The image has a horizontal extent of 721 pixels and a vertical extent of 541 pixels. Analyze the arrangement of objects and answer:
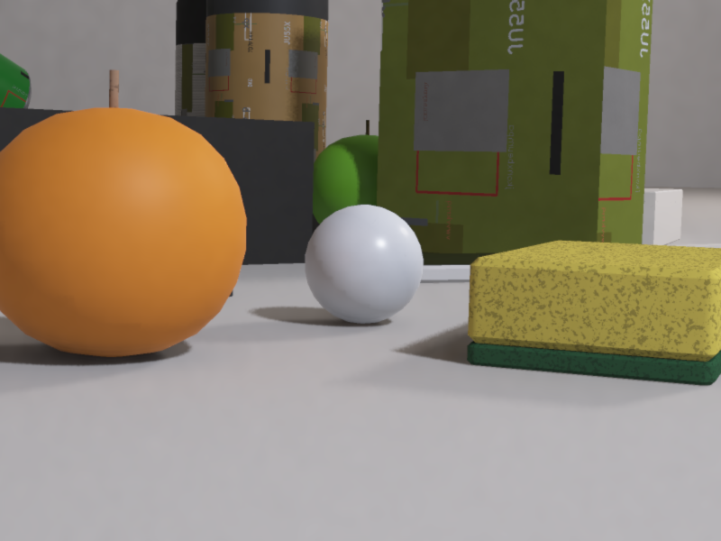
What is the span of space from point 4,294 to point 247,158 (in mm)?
323

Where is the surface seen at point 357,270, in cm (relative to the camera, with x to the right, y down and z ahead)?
(-0.1, 0.0, 38.8)

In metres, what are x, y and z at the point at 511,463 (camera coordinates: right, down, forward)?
(0.027, 0.035, 0.221)

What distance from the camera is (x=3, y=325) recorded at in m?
0.384

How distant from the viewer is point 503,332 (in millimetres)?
324

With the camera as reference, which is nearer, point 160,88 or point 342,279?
point 342,279

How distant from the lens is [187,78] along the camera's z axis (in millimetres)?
1020

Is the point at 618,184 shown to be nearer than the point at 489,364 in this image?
No

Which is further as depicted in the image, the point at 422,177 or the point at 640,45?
the point at 422,177

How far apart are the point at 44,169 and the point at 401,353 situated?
0.112 m

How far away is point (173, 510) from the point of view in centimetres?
18.6

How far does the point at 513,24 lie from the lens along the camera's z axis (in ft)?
2.281

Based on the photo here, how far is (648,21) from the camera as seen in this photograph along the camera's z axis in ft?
2.300

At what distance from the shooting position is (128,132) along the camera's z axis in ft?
1.002

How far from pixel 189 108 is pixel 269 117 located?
198mm

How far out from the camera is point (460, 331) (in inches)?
15.58

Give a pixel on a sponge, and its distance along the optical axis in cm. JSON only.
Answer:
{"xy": [599, 311], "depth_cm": 31.4}

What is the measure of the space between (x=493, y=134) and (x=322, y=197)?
0.137m
